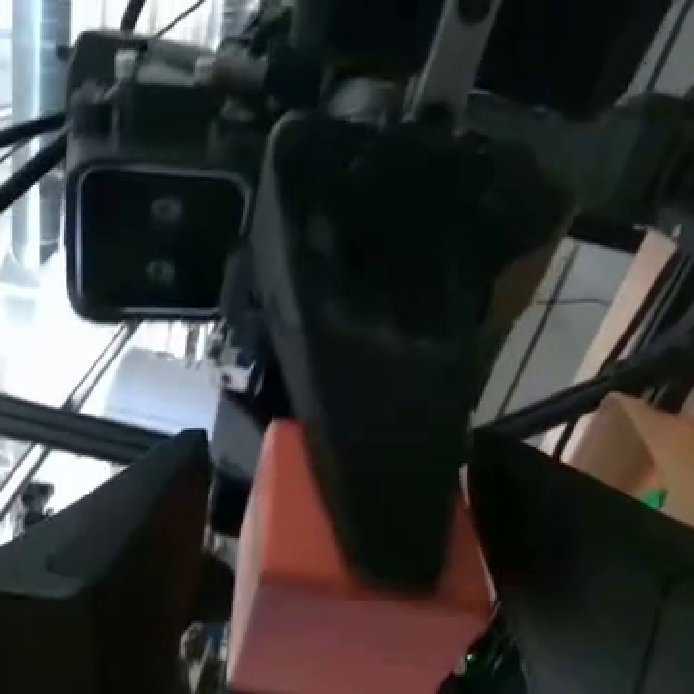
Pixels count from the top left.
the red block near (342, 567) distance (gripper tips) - 0.03 m.
